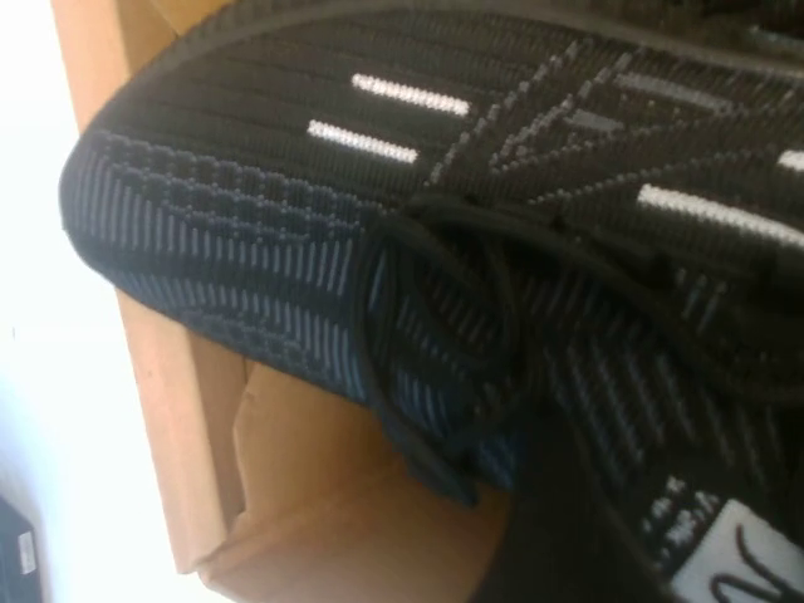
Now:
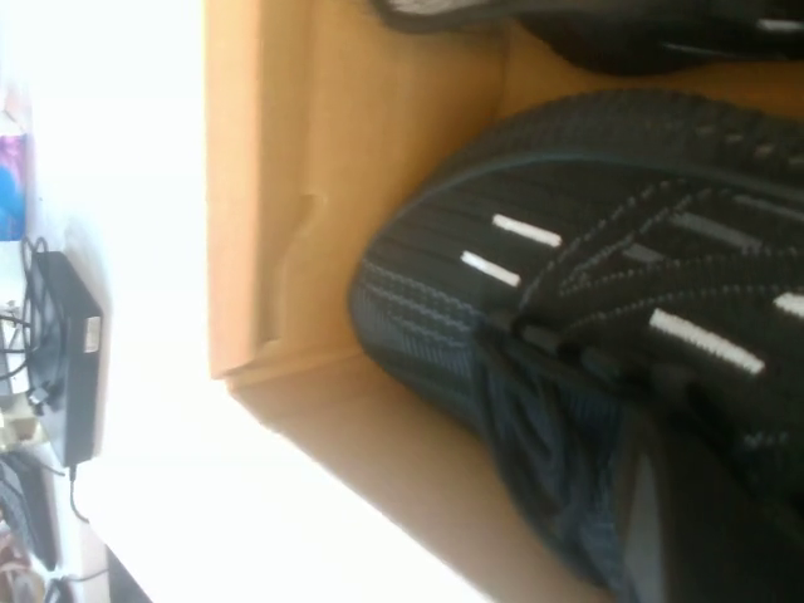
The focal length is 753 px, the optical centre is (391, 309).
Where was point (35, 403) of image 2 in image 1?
out of view
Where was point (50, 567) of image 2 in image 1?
out of view
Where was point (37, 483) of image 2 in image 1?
out of view
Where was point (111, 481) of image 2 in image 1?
out of view
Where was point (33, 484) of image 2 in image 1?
out of view
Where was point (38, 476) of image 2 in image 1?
out of view
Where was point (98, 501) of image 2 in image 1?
out of view
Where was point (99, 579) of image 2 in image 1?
out of view
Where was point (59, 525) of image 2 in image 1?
out of view
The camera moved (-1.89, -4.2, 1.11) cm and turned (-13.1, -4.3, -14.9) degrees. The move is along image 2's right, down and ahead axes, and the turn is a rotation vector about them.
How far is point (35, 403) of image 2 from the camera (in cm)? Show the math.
Match in image 1: out of view, so can't triangulate
Depth by eye: about 74.3 cm
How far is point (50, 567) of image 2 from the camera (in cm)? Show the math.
Match in image 1: out of view, so can't triangulate
Depth by eye: about 95.0 cm
